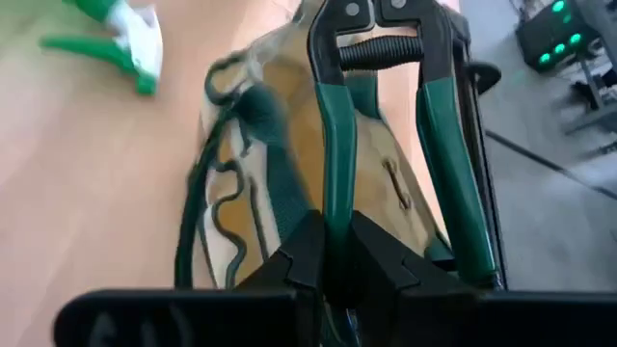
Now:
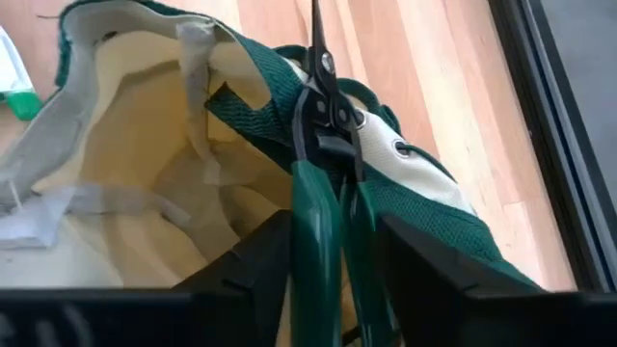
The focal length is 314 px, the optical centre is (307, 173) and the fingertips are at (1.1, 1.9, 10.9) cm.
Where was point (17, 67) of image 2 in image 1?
[157, 58]
